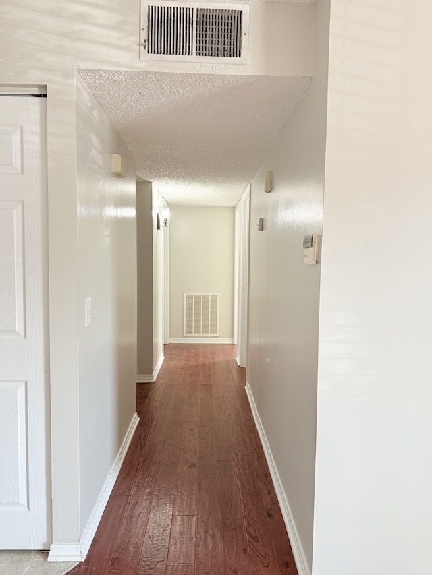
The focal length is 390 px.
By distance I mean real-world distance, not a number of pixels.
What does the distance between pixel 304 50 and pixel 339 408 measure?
4.76 feet

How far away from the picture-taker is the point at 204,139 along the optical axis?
7.91 feet

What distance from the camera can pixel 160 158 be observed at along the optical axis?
9.65ft

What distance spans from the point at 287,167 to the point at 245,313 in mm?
2576

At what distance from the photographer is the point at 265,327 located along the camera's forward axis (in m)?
2.75

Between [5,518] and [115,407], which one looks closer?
[5,518]

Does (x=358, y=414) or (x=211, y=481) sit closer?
(x=358, y=414)

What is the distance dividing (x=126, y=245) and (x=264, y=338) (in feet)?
3.89

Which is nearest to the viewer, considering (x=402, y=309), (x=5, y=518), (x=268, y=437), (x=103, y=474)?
(x=402, y=309)

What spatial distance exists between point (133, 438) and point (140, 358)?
1.36 m

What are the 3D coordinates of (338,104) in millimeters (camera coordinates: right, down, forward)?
(444, -666, 1397)

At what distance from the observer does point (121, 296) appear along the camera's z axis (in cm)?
253

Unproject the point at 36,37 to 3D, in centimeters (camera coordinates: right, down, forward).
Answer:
(-73, -102, 158)

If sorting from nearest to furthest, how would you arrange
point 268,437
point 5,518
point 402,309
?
point 402,309
point 5,518
point 268,437

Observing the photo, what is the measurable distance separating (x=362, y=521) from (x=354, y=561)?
0.16 m

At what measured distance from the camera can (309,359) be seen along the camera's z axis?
157 cm

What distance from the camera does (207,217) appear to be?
6059 millimetres

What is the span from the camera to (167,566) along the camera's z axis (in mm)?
1671

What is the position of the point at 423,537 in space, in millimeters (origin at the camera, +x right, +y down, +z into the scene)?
(816, 984, 1516)

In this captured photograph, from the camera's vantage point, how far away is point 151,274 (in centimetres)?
413

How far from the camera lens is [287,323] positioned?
1998 millimetres

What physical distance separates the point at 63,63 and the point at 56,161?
400 millimetres

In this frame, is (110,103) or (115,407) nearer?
(110,103)
